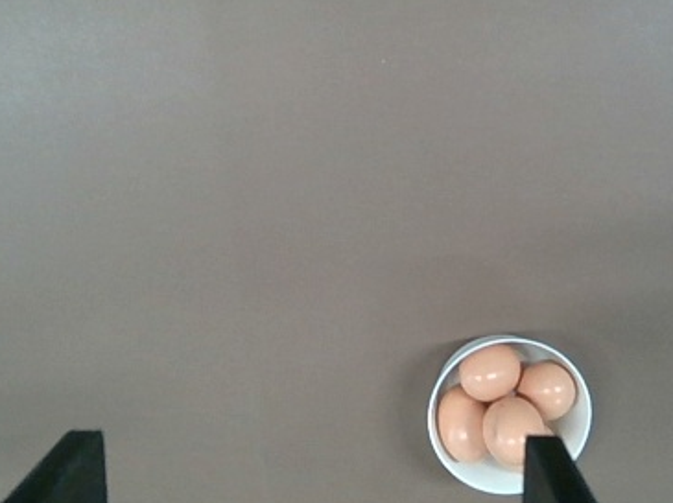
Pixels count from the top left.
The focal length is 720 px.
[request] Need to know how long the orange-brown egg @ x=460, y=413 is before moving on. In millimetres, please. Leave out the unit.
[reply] 51
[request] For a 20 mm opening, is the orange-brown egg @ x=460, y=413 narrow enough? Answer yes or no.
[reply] No.
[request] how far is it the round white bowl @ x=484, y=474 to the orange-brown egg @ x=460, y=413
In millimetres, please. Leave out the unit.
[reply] 50
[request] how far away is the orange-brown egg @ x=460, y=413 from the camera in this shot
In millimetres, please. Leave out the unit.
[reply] 512
